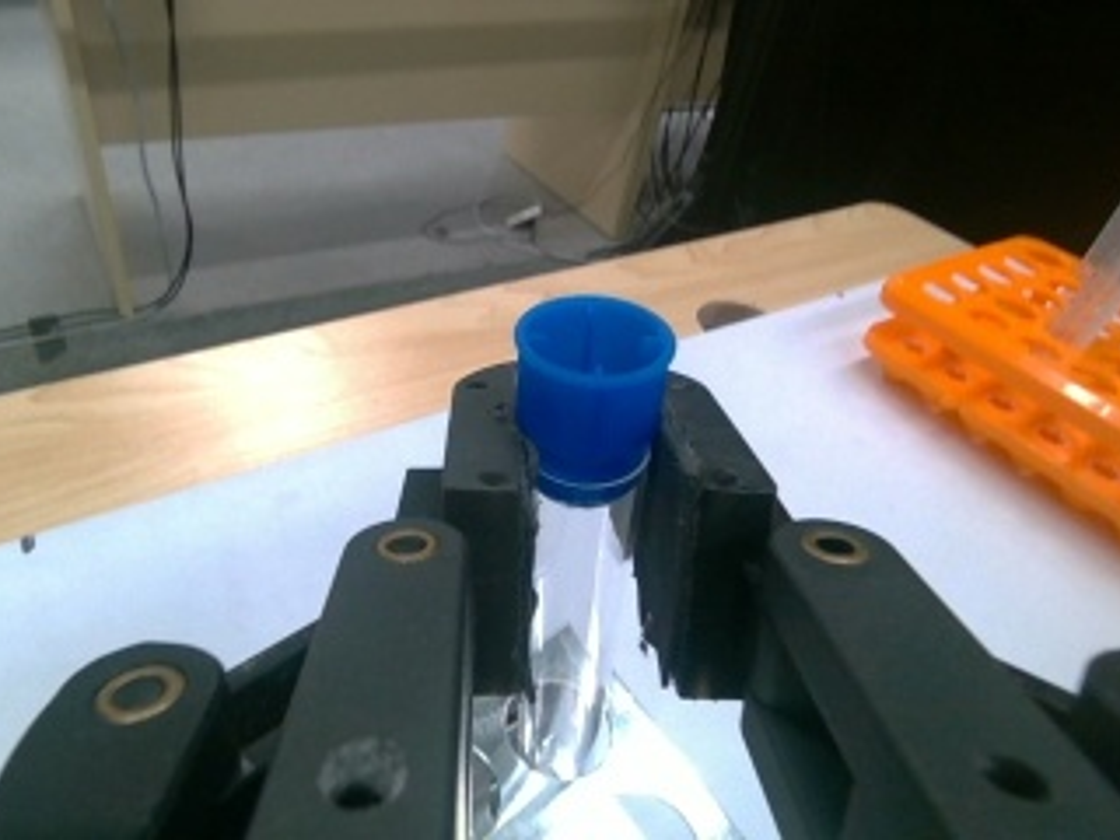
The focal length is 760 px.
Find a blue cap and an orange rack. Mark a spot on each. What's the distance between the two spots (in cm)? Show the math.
Blue cap: pixel (596, 344), depth: about 9.9 cm
Orange rack: pixel (1111, 414), depth: about 27.6 cm
Difference across the image: about 21.4 cm
Depth difference = 27.6 - 9.9 = 17.7 cm
Straight-line distance = sqrt(difference across the image^2 + depth difference^2) = sqrt(21.4^2 + 17.7^2) = 27.8 cm
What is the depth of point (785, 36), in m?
1.215
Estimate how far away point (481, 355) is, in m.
0.369
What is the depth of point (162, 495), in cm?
25.3
